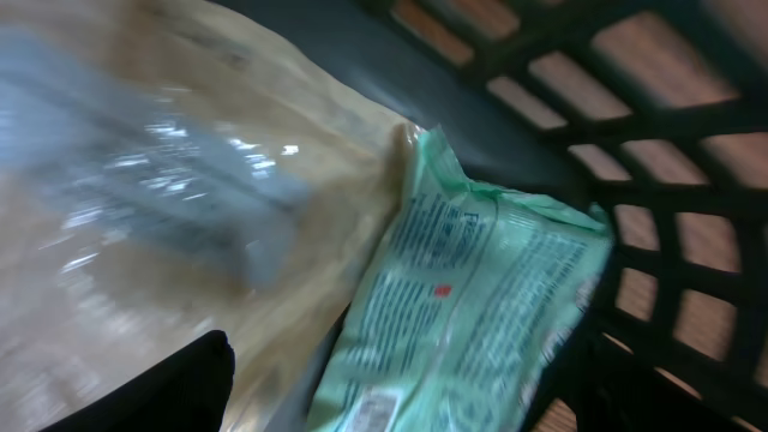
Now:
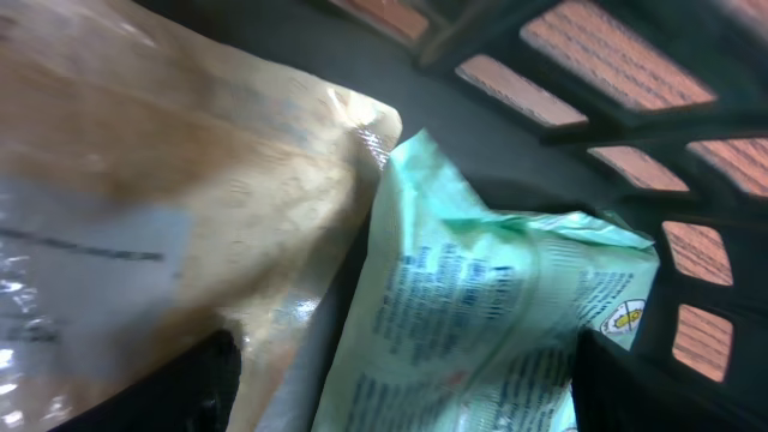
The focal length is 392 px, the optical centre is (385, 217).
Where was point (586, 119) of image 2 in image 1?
[567, 123]
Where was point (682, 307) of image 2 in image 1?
[624, 268]
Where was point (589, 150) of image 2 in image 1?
[569, 149]
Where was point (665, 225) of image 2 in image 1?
[615, 209]
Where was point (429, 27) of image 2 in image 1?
[472, 56]
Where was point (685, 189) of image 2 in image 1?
[629, 178]
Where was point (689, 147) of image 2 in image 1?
[625, 146]
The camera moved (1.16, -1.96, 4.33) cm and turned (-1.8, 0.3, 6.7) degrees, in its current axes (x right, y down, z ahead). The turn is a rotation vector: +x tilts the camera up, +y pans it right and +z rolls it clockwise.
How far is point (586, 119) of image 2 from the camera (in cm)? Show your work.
Match in image 1: (567, 123)
Lens distortion: small
Corrected for the turn = (567, 123) rotated by (1.8, -0.3, -6.7) degrees = (553, 89)
Parallax in x = 553 - 586 = -33 px
Pixels from centre = 553 - 385 = 168 px
Depth = (focal length × move right - pixels from centre × move ahead) / parallax = (392 × 1.16 - 168 × 4.33) / (-33) = (454.72 - 727.44) / (-33) = -272.72 / (-33) = 8.3 cm
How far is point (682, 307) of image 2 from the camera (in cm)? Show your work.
Match in image 1: (624, 268)
Lens distortion: small
Corrected for the turn = (624, 268) rotated by (1.8, -0.3, -6.7) degrees = (624, 228)
Parallax in y = 228 - 307 = -79 px
Pixels from centre = 228 - 217 = 11 px
Depth = (focal length × move down - pixels from centre × move ahead) / parallax = (392 × (-1.96) - 11 × 4.33) / (-79) = (-768.32 - 47.63) / (-79) = -815.95 / (-79) = 10.3 cm
